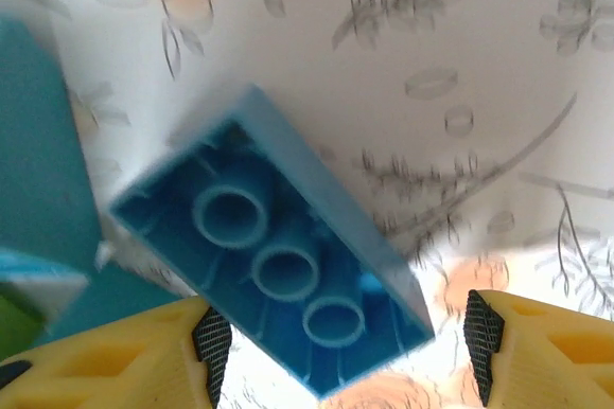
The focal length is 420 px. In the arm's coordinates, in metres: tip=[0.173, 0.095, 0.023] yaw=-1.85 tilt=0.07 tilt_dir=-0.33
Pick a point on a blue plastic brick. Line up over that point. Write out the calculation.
Blue plastic brick: at (244, 212)
Going straight down, the gripper lands at: (347, 312)
Offset right in the image ≈ -0.020 m
Offset up in the image ≈ 0.027 m
Image right, in the arm's axes = (cos(yaw), sin(yaw)) = (cos(-1.85), sin(-1.85)) = (-0.276, -0.961)
Image up, in the arm's axes = (-sin(yaw), cos(yaw)) = (0.961, -0.276)
Move = offset right × image right + offset up × image up = -0.020 × (-0.276, -0.961) + 0.027 × (0.961, -0.276) = (0.031, 0.012) m
Target = tip + move = (0.173, 0.095) + (0.031, 0.012) = (0.204, 0.107) m
Length of the move = √(0.031² + 0.012²) = 0.033 m
Lined up already (within 0.02 m)? 0.033 ≥ 0.02, so no
